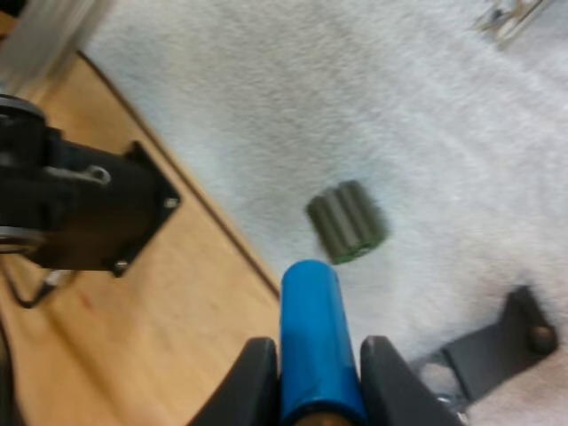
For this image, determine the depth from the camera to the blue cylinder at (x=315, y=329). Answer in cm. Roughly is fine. about 12 cm
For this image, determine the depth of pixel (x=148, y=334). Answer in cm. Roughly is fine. about 44 cm
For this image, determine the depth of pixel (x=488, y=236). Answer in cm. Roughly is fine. about 32 cm
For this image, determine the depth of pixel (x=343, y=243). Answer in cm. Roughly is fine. about 33 cm
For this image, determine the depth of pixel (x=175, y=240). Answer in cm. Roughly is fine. about 44 cm
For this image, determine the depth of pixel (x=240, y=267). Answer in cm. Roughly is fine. about 41 cm
